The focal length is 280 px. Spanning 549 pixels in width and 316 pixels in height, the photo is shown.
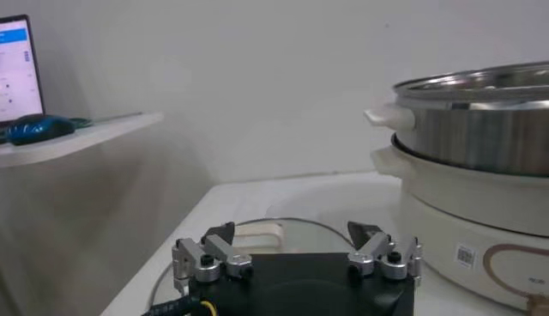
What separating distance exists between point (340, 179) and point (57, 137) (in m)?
0.549

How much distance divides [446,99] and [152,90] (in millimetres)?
655

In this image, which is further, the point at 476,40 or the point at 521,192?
the point at 476,40

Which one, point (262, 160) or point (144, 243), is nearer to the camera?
point (262, 160)

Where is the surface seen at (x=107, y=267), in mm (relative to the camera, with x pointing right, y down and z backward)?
(-541, 340, -891)

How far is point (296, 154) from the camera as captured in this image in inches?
27.75

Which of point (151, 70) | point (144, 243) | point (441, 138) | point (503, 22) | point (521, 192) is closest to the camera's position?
point (521, 192)

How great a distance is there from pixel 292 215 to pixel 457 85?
34.6 centimetres

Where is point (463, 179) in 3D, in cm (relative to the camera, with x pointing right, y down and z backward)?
(17.8, 1.8, -26.6)

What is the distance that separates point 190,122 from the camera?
0.713 metres

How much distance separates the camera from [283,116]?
68.0cm

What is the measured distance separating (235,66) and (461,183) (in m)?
0.534

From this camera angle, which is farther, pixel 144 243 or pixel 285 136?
pixel 144 243

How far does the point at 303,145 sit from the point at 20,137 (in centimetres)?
52.3

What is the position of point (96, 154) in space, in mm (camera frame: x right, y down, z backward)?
(-499, -16, -773)

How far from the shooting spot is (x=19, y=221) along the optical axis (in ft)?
2.877

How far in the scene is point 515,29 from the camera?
568 mm

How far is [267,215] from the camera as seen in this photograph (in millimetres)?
544

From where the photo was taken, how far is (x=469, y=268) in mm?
284

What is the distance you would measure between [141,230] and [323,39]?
2.379 ft

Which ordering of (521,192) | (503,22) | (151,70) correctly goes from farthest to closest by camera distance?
(151,70)
(503,22)
(521,192)

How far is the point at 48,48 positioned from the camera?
2.294 feet

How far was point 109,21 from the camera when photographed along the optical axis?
663 mm
